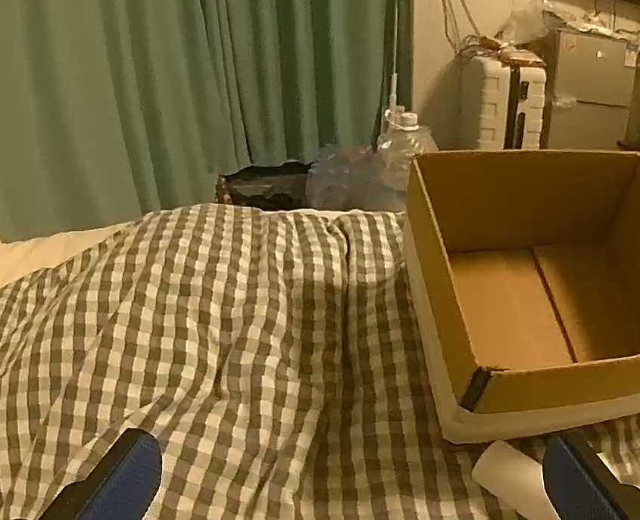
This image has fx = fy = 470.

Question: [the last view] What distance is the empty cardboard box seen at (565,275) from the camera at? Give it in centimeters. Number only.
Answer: 37.6

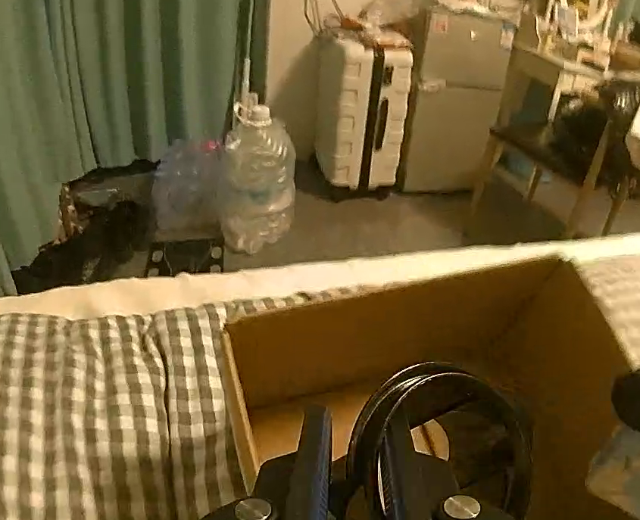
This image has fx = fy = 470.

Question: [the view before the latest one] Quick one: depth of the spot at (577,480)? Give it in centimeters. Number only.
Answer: 8.2

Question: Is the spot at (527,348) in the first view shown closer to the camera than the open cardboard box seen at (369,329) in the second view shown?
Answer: No.

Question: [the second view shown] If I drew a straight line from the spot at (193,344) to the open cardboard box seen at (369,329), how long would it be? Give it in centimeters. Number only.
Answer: 16.4

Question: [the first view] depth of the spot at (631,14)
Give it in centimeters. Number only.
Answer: 148.2

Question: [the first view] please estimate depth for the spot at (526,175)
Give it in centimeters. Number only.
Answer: 34.0

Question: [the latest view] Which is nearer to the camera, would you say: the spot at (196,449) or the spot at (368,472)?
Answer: spot at (368,472)

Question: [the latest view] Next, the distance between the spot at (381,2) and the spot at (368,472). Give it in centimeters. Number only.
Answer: 193.5

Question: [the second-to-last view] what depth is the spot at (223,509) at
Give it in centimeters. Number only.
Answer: 24.6

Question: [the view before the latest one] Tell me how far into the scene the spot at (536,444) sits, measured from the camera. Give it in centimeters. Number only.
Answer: 27.6

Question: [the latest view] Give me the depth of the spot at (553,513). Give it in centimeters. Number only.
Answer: 25.4

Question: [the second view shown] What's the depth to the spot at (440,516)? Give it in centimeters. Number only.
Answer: 7.4

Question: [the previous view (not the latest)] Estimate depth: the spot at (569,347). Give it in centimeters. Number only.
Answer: 32.5

